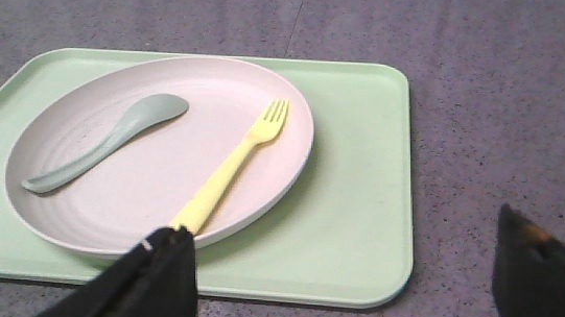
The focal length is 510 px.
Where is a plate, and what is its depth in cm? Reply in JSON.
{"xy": [133, 193], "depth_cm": 38.6}
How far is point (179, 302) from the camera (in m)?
0.106
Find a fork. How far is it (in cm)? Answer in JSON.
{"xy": [267, 125], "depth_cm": 43.7}
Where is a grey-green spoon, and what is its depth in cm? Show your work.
Location: (154, 110)
Edge pixels: (25, 188), (176, 97)
Size in the image = sqrt((176 - 25)^2 + (188 - 97)^2) = 176 px
Physical size: about 13.9 cm
Depth = focal length * physical size / size in the image = 510 * 13.9 / 176 = 40.3 cm
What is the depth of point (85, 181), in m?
0.394
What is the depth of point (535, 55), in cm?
54.4
